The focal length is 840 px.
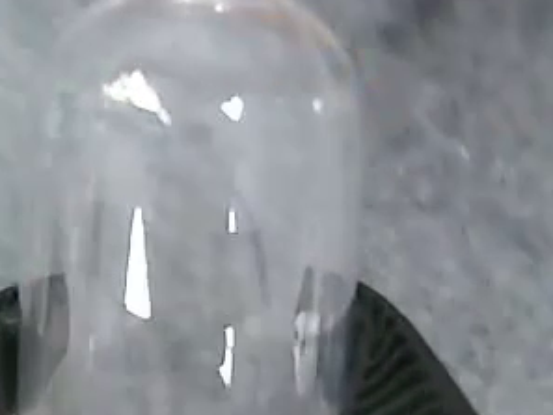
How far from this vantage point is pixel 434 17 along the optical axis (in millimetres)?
229

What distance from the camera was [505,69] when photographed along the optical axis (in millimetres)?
238

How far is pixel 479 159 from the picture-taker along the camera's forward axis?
24.7 cm

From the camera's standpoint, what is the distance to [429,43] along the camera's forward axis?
0.23 metres

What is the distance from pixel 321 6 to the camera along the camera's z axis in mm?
223

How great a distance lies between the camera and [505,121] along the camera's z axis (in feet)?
0.80

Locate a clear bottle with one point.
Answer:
(202, 149)
